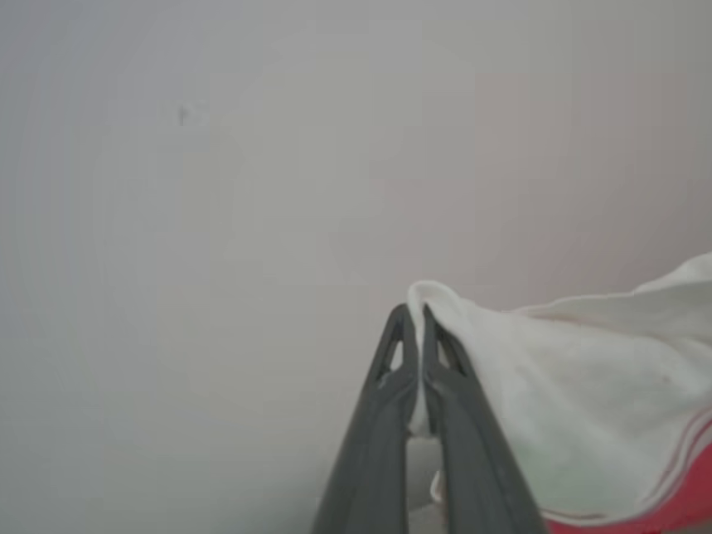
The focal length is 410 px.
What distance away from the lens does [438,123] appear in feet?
0.90

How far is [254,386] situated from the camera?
37.4cm

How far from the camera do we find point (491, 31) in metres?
0.25

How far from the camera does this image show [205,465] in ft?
1.38

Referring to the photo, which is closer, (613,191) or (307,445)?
(613,191)

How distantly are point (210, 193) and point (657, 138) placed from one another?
33.7 cm

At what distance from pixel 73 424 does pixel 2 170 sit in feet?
0.73

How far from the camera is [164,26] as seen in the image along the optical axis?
0.907ft

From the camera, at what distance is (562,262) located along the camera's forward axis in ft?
1.07

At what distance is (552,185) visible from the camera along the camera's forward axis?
29.5 cm

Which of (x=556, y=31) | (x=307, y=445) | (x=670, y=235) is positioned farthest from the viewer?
(x=307, y=445)

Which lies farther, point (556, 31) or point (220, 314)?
point (220, 314)

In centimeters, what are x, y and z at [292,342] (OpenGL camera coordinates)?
(-5.2, -6.3, -35.4)

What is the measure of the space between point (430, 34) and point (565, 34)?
0.304ft

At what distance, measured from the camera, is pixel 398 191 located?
29.6cm

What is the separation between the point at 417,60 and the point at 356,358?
0.24 meters

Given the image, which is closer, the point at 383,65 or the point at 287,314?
the point at 383,65

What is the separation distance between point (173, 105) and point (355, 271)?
0.17 metres

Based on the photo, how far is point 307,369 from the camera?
368 millimetres

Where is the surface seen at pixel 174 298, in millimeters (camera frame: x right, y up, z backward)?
(-136, -24, -332)

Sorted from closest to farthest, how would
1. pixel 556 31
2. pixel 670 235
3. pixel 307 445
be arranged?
pixel 556 31 → pixel 670 235 → pixel 307 445

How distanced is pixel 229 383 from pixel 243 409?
0.105 ft

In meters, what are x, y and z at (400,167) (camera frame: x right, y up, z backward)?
(0.032, 0.071, -0.288)
